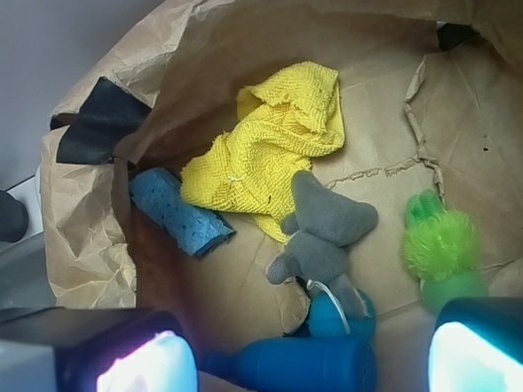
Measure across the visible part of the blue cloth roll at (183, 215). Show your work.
Actual size ≈ 6.8 cm
Opposite edges: (138, 173), (216, 246)
Size in the image = √((216 - 138)² + (246 - 173)²) = 107 px
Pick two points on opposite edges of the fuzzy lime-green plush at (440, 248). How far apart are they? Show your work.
Actual size ≈ 4.4 cm
Opposite edges: (402, 262), (477, 235)
Size in the image = √((477 - 402)² + (262 - 235)²) = 80 px
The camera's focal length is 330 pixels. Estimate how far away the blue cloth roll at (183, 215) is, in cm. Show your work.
Distance = focal length · actual size / size in the image = 330 · 6.8 / 107 = 21.0 cm
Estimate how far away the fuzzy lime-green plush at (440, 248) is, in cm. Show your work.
Distance = focal length · actual size / size in the image = 330 · 4.4 / 80 = 18.2 cm
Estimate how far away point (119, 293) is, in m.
0.126
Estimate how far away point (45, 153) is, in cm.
12.2
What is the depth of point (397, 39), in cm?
21.7
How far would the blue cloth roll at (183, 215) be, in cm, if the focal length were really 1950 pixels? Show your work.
Distance = focal length · actual size / size in the image = 1950 · 6.8 / 107 = 123.9 cm
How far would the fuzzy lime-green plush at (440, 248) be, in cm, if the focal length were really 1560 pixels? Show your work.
Distance = focal length · actual size / size in the image = 1560 · 4.4 / 80 = 85.8 cm
